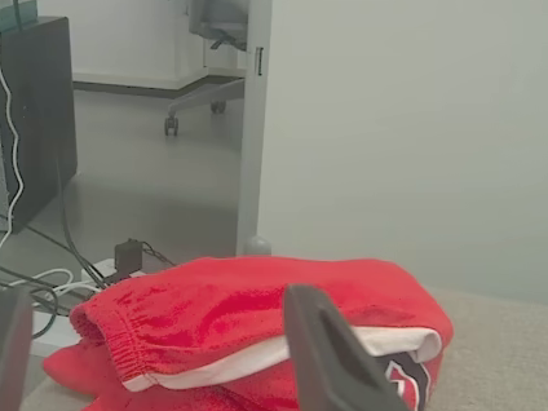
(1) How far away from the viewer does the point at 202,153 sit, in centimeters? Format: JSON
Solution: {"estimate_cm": 215.7}
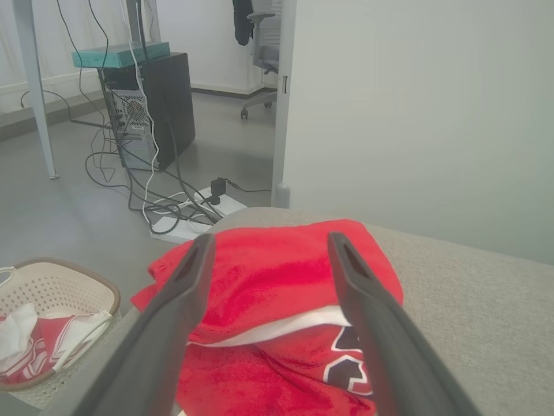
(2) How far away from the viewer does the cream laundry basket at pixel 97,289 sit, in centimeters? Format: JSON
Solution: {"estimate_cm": 60.5}
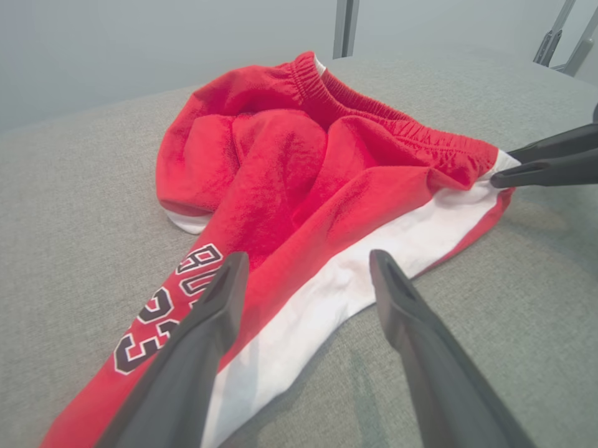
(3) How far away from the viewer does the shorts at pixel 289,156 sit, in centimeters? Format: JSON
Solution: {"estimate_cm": 17.6}
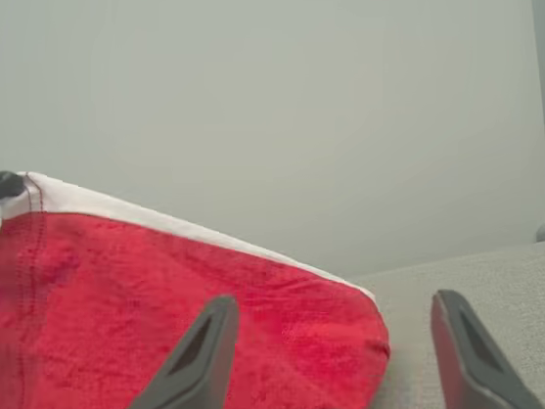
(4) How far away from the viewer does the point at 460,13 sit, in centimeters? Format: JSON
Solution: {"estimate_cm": 57.7}
